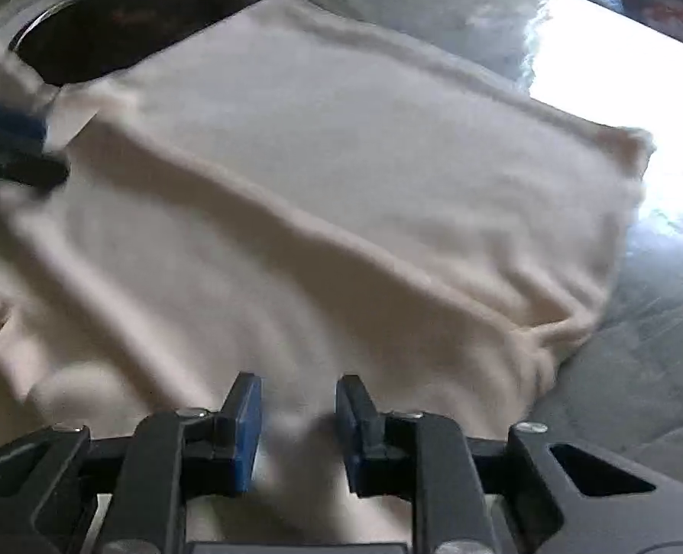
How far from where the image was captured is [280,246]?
0.696ft

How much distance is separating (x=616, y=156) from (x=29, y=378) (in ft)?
1.021

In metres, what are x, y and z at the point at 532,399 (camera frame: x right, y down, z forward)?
(0.066, 0.042, 0.185)

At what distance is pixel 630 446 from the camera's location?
188 millimetres

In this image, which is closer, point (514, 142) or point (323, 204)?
point (323, 204)

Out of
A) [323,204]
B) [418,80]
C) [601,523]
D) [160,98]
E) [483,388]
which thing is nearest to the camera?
[601,523]

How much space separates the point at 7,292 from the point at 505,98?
0.953 ft

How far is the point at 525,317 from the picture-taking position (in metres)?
0.210

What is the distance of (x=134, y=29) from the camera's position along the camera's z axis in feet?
1.208

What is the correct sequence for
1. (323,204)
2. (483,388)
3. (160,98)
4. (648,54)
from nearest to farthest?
1. (483,388)
2. (323,204)
3. (160,98)
4. (648,54)

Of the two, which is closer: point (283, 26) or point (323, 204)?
point (323, 204)

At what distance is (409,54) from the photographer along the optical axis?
35.0 centimetres

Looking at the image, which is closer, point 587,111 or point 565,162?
point 565,162

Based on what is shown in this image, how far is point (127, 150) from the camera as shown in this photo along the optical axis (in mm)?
235

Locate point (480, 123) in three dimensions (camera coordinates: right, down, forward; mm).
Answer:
(79, -86, 305)

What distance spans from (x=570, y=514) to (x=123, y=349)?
0.489ft

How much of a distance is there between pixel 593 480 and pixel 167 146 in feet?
0.709

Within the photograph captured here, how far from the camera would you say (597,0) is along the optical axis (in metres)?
1.452

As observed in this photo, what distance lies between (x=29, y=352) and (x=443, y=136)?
0.731 feet

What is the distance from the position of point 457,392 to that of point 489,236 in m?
0.085

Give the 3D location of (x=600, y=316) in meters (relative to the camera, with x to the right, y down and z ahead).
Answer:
(0.113, 0.018, 0.229)

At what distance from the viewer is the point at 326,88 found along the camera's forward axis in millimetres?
310

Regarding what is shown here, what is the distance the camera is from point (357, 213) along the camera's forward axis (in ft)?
0.789
